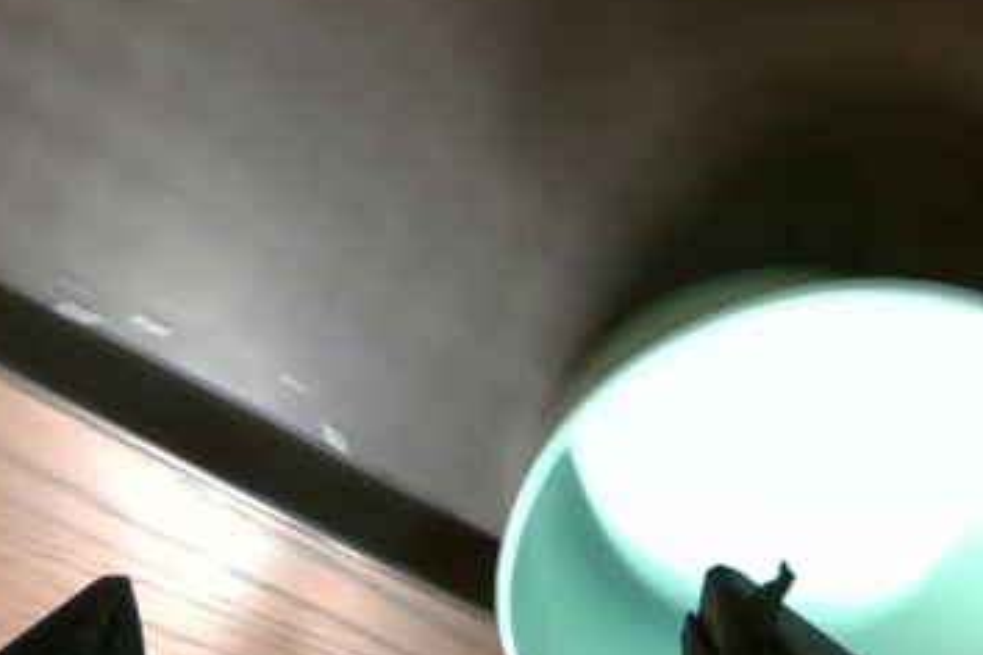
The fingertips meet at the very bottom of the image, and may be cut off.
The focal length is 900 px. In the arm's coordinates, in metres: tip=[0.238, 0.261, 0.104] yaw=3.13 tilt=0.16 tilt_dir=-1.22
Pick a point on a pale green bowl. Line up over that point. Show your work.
Pale green bowl: at (867, 431)
Spot straight below the gripper: (431, 337)
Gap right in the image ≈ 0.098 m
Gap up in the image ≈ -0.019 m
Image right, in the arm's axes = (cos(yaw), sin(yaw)) = (cos(3.13), sin(3.13)) = (-1.000, 0.012)
Image up, in the arm's axes = (-sin(yaw), cos(yaw)) = (-0.012, -1.000)
Move = gap right × image right + gap up × image up = 0.098 × (-1.000, 0.012) + (-0.019) × (-0.012, -1.000) = (-0.098, 0.020) m
Goal = tip + move = (0.238, 0.261) + (-0.098, 0.020) = (0.140, 0.281) m
Distance to move = √((-0.098)² + 0.020²) = 0.100 m
Lined up to begin with (within 0.02 m)? 0.100 ≥ 0.02, so no
